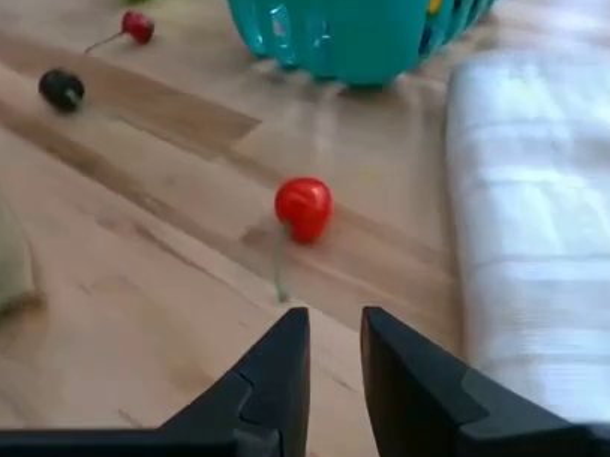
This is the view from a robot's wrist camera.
Operator: quick one: does the red cherry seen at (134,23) move right or left to get to the small red tomato seen at (305,197)?
Robot: right
Operator: If the robot picked up the small red tomato seen at (305,197) and carried it over to the small dark ball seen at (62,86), would it move up or down in the image?
Robot: up
Operator: Is the red cherry located up or down from the small red tomato seen at (305,197), as seen in the picture?
Robot: up
Operator: right or left: where does the small red tomato seen at (305,197) have to go to get to the small dark ball?
Robot: left
Operator: If someone dragged the small red tomato seen at (305,197) to the red cherry, would that drag bring the object closer to the camera or farther from it?
Robot: farther
Operator: If we drive the gripper forward 31 centimeters, do the fingertips stop short of the point where they'd be even with the small dark ball? Write 1 for yes and 0 for no.
Robot: 0
